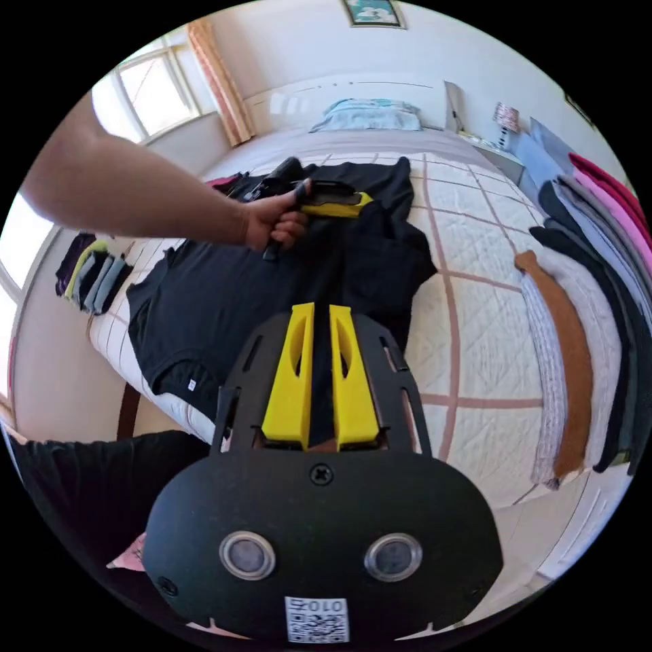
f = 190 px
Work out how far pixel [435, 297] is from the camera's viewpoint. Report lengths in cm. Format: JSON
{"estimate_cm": 24.2}

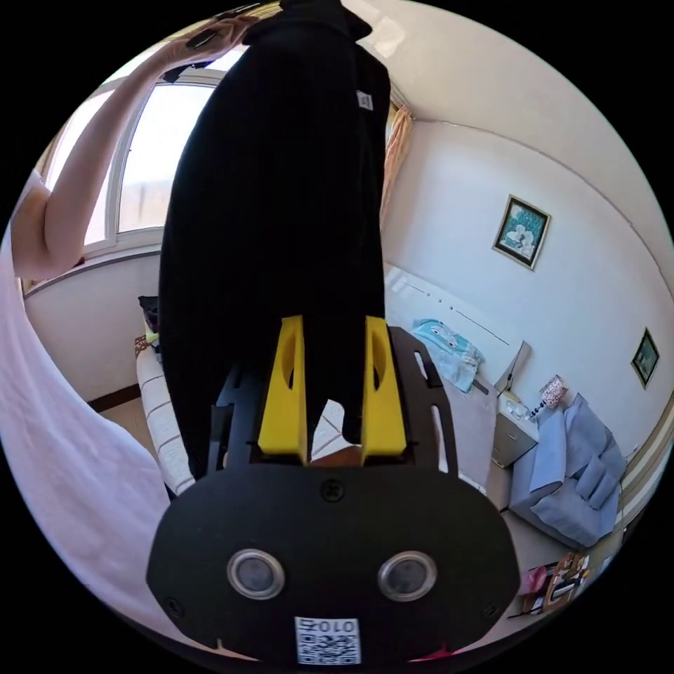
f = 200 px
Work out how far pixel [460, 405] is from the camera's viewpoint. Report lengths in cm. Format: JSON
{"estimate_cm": 113.8}

